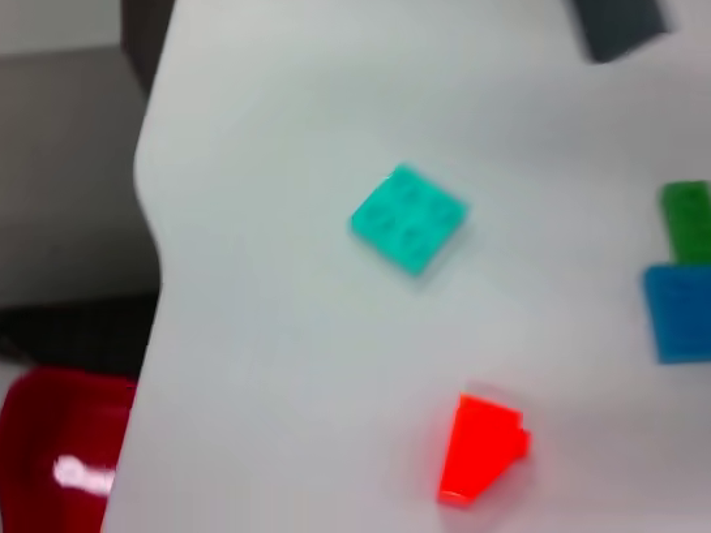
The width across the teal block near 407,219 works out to 1.2 in.
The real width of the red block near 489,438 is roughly 0.8 in.
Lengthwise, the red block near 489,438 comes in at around 1.1 in.
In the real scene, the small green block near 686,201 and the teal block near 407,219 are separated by 3.8 in, point to point.
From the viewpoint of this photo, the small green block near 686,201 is 10.9 in away.
